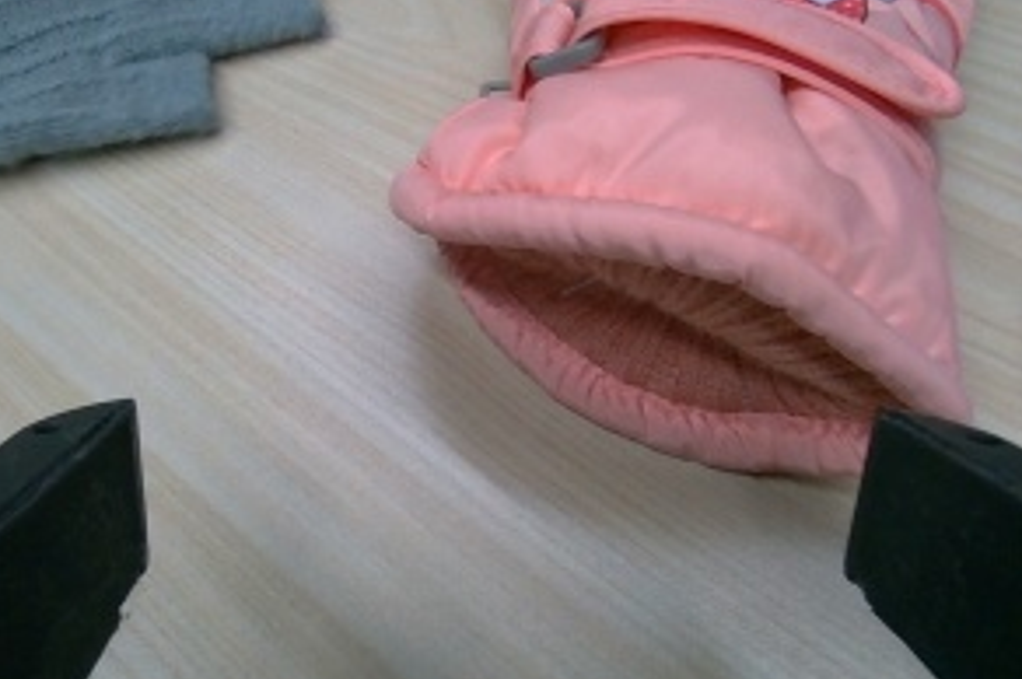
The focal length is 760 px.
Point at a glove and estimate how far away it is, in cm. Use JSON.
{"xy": [673, 204], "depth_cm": 10.5}
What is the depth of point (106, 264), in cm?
16.8
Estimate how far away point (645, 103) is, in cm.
11.5
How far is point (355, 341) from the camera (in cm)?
15.5
